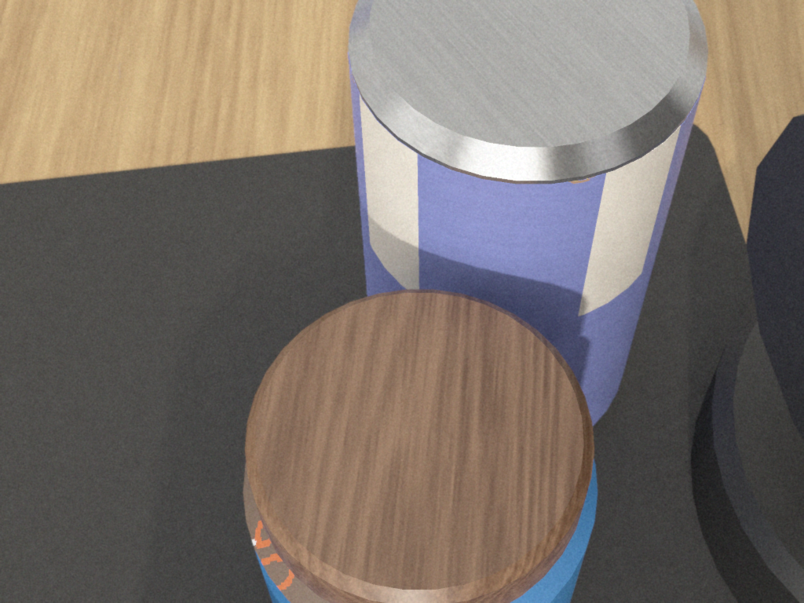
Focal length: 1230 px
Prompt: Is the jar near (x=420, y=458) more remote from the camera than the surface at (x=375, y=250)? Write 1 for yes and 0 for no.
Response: 0

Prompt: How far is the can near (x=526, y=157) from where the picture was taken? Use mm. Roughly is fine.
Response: around 209 mm

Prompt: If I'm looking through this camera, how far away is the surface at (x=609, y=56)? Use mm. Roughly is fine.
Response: around 219 mm

